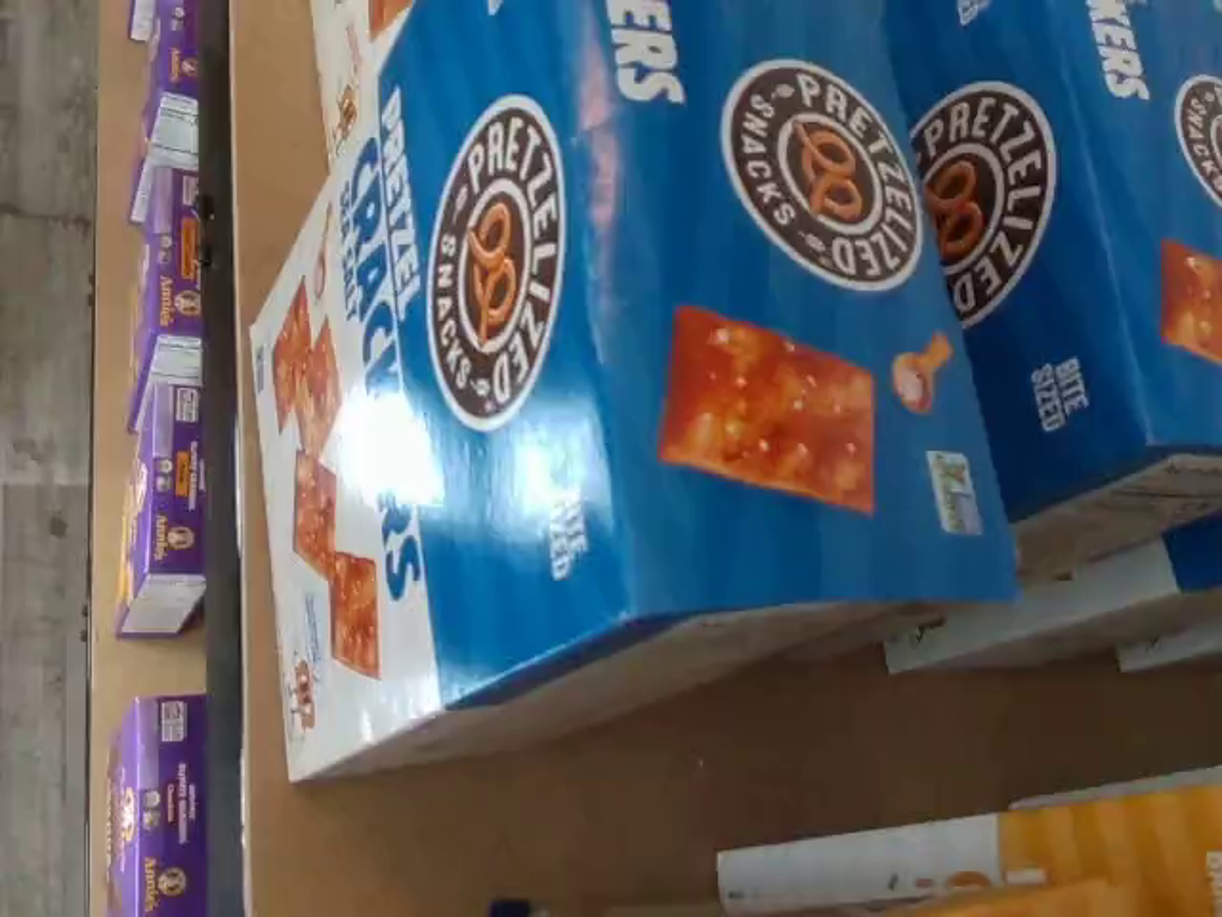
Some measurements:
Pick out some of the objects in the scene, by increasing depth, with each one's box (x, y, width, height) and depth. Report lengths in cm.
- blue pretzel cracker box: [252, 0, 762, 778]; 16.1 cm
- yellow and white box: [718, 785, 504, 132]; 22.4 cm
- blue pretzel cracker box: [888, 0, 334, 575]; 23.7 cm
- blue pretzel cracker box: [886, 516, 336, 156]; 32.6 cm
- purple snack box: [105, 695, 101, 222]; 70.9 cm
- purple snack box: [116, 384, 90, 252]; 76.5 cm
- purple snack box: [128, 168, 74, 262]; 83.2 cm
- purple snack box: [130, 0, 69, 224]; 90.3 cm

